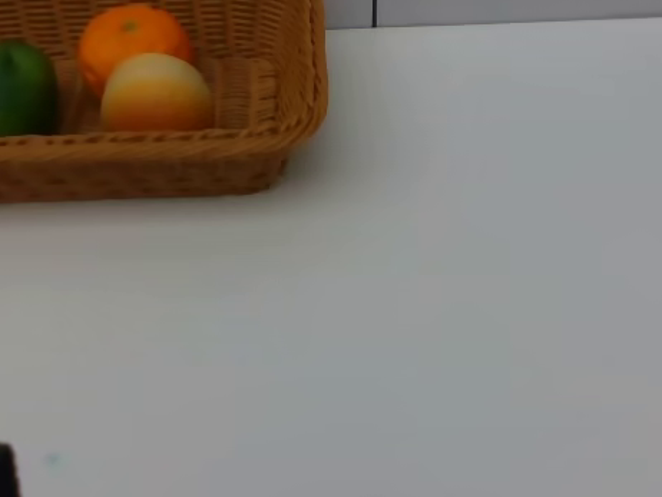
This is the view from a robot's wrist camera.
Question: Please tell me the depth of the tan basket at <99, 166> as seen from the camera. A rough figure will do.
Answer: 507 millimeters

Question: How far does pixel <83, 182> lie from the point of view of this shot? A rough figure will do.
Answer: 528 millimeters

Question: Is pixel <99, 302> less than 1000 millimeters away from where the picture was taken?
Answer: yes

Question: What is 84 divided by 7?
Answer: 84 divided by 7 is 12.

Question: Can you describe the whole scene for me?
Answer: A woven basket sits in the upper left on a pale, smooth surface. Inside it are an orange, a peach-coloured round fruit and a dark green item that is partly cut off. The rest of the surface is mostly empty, with a small dark object just showing at the lower left edge.

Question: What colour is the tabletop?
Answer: The tabletop is white.

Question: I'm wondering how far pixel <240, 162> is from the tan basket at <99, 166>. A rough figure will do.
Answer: 82 millimeters

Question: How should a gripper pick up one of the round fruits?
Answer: Gently, from above, without squeezing hard.

